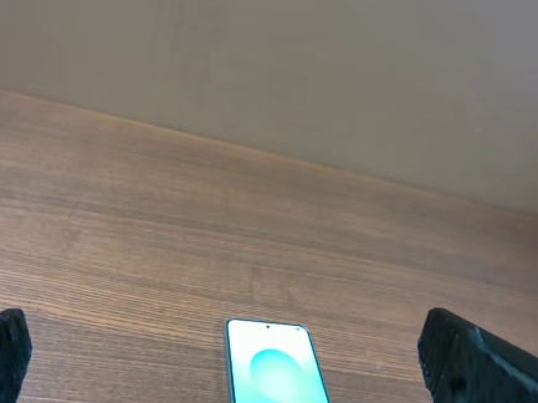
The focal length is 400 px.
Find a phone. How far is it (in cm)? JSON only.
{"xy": [272, 362], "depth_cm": 29.3}
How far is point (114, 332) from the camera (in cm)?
28.6
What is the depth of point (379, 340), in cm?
34.9
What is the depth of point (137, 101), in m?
0.59
